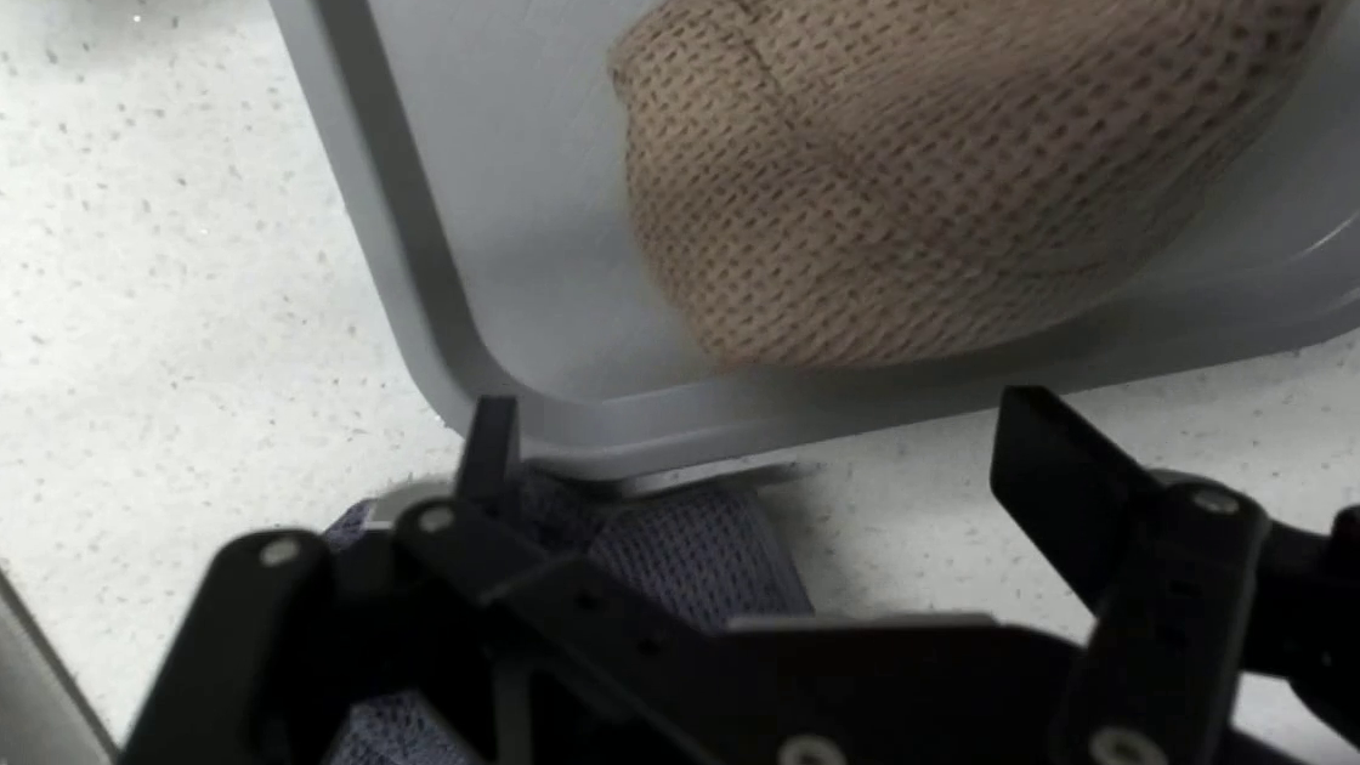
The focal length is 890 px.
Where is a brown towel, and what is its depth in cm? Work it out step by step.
Pixel: (947, 85)
Opposite edges: (628, 132), (1254, 132)
Span in the image = 1254 − 628 = 626 px
Actual span ≈ 12.2 cm
Depth = focal length × actual span ÷ span in the image = 890 × 12.2 ÷ 626 = 17.3 cm
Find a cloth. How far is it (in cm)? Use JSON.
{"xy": [687, 547], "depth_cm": 26.4}
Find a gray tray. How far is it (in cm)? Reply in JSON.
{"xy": [455, 4], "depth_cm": 23.6}
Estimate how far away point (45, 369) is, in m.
0.286
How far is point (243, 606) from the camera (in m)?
0.096
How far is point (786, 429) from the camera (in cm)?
26.9
